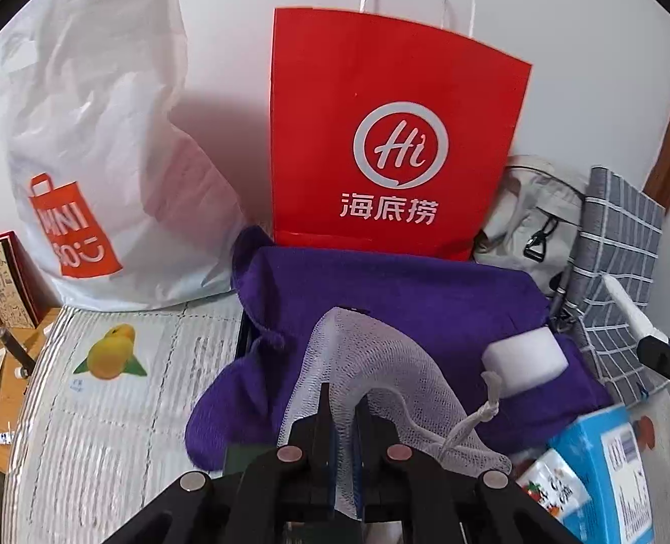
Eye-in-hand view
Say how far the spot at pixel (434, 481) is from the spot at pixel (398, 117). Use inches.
10in
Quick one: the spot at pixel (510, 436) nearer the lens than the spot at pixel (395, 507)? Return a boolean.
false
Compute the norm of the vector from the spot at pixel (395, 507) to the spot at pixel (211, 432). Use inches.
6in
